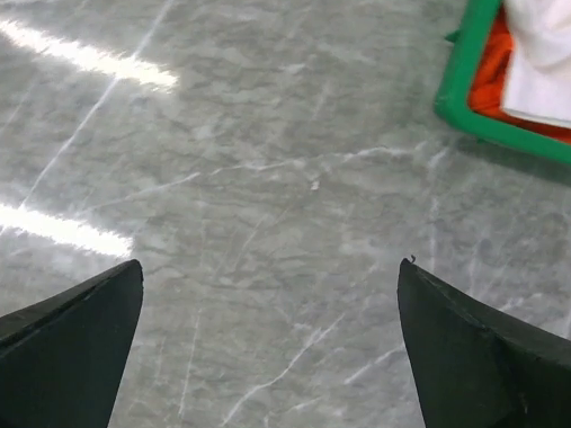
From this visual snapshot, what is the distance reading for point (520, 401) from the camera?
7.1 cm

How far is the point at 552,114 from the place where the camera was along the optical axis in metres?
0.27

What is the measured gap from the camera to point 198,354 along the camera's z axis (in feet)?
1.10

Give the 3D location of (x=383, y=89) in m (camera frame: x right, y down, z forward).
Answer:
(0.070, -0.089, 0.317)

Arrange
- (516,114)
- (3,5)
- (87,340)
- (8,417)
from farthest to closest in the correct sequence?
1. (3,5)
2. (516,114)
3. (87,340)
4. (8,417)

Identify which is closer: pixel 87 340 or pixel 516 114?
pixel 87 340

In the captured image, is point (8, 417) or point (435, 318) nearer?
point (8, 417)

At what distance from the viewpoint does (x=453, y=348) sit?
0.10 metres

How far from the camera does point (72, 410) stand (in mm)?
101

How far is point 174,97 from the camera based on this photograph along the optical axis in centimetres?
30.8

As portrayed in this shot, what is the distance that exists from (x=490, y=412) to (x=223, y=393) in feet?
0.96

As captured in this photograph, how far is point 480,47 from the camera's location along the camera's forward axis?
25.6 cm

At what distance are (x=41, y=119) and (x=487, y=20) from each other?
0.964 feet

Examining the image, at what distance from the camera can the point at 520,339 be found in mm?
83

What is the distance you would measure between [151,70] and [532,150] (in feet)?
0.83

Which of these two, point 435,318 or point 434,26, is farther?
point 434,26

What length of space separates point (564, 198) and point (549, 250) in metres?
0.04

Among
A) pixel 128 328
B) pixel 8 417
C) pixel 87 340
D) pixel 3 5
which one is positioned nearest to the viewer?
pixel 8 417

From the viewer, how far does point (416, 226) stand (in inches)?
13.07

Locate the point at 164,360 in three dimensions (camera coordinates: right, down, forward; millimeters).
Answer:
(-92, 112, 334)

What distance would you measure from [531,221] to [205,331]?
0.26m

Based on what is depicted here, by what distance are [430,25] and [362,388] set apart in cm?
27.6

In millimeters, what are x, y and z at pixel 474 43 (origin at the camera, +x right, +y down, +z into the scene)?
(110, -99, 256)
